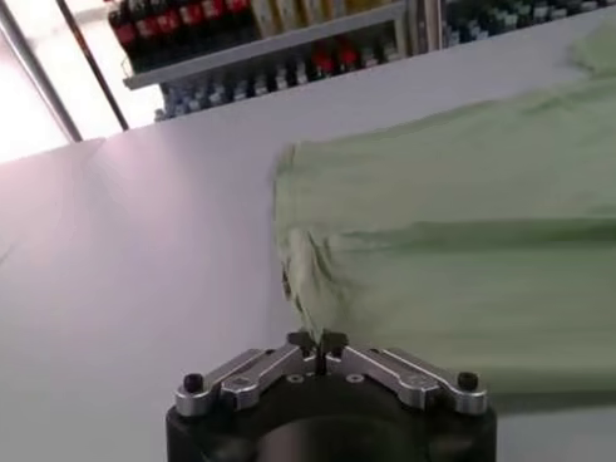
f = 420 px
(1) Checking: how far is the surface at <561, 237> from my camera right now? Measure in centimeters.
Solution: 27.5
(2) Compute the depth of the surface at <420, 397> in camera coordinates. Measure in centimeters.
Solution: 16.0
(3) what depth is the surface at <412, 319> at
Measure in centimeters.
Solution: 26.5
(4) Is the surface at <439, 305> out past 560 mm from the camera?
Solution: no
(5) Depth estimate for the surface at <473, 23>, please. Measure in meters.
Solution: 1.348
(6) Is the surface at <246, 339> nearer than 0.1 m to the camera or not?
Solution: no
